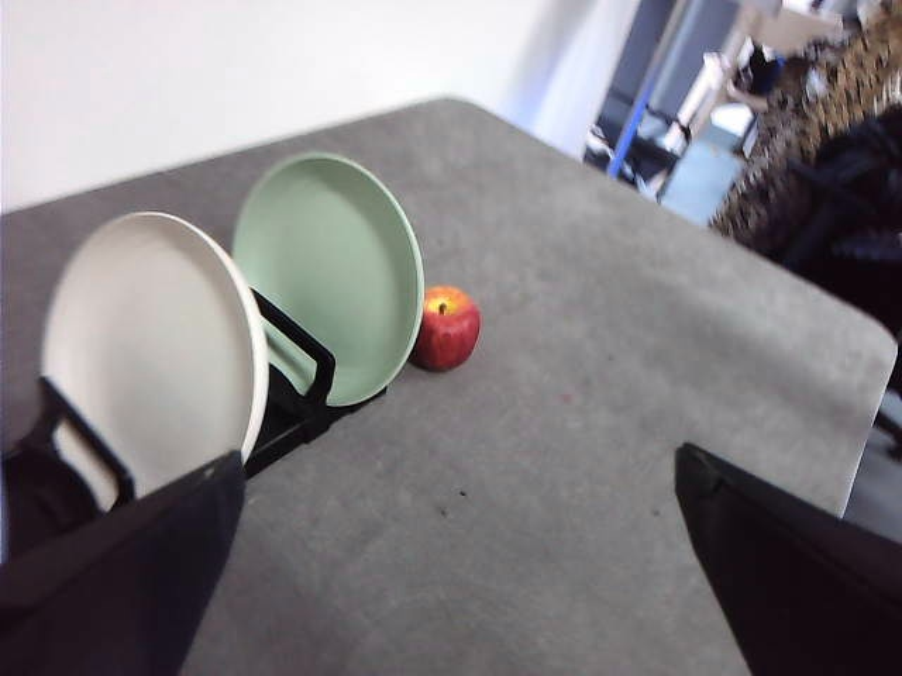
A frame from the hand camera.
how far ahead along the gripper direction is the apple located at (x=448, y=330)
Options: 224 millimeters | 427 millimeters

427 millimeters

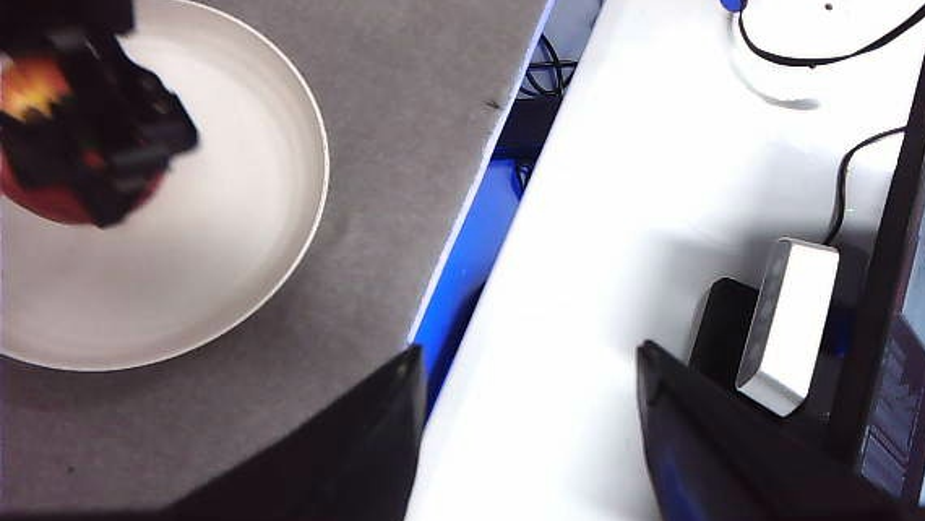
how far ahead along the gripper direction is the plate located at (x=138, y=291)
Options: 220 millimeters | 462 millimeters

220 millimeters

